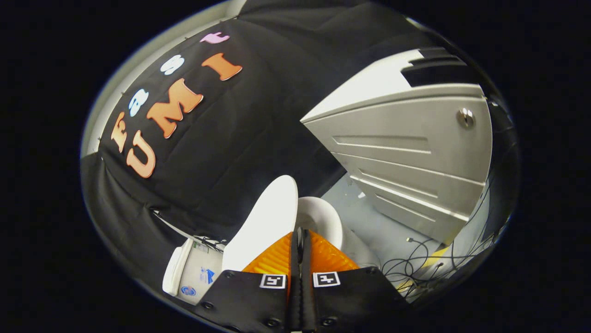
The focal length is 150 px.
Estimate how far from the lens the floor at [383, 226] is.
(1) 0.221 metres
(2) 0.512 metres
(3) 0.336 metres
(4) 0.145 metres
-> (2)
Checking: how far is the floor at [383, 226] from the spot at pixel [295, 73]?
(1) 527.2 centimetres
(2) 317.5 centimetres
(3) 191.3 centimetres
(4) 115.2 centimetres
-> (4)
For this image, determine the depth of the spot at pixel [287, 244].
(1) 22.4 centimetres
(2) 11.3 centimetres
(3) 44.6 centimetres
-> (2)
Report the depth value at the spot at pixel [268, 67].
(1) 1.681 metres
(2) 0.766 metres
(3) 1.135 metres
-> (2)
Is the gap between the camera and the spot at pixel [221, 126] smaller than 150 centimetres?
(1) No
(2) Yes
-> (2)
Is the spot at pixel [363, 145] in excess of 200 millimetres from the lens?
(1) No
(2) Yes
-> (2)
